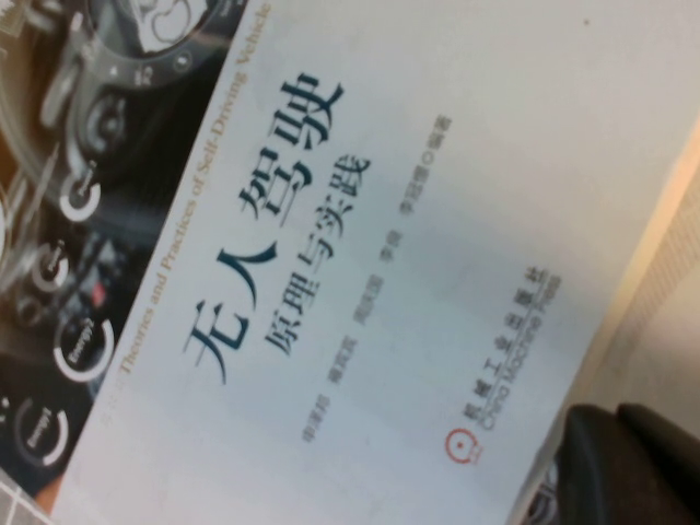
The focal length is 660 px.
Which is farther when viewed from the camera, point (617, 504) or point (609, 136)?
point (609, 136)

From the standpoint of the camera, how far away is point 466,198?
13.5 cm

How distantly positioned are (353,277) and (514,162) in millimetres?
41

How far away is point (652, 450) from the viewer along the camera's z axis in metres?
0.097

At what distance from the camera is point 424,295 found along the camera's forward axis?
0.136m

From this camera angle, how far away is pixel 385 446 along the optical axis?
0.446ft

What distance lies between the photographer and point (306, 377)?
0.477 feet

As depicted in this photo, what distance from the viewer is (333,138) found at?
149mm

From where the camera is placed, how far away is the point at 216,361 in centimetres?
15.6

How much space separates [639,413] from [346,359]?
0.058 metres

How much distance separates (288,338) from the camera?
0.149m

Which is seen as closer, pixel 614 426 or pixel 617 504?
pixel 617 504

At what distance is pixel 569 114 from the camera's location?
129 mm

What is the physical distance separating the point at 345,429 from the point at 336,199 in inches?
1.97

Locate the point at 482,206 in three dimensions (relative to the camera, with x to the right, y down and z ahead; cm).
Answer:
(2.7, -1.4, 13.3)

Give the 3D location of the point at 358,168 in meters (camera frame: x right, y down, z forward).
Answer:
(0.002, -0.024, 0.146)

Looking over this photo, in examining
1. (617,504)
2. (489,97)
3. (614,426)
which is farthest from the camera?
(489,97)

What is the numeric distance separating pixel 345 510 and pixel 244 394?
0.113 ft

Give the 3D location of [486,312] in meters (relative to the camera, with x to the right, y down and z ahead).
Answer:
(0.027, 0.007, 0.130)

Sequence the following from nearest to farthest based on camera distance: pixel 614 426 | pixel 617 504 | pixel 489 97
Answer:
pixel 617 504, pixel 614 426, pixel 489 97

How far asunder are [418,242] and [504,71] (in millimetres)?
38
